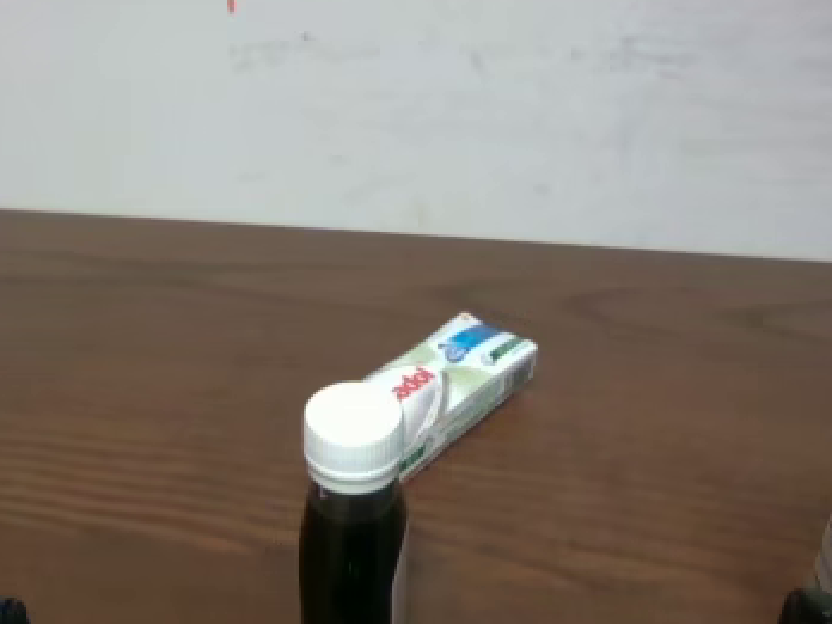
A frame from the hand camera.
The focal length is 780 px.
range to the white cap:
22.7 centimetres.
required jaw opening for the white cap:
2.9 centimetres.
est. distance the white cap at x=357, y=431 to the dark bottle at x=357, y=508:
2.4 centimetres.
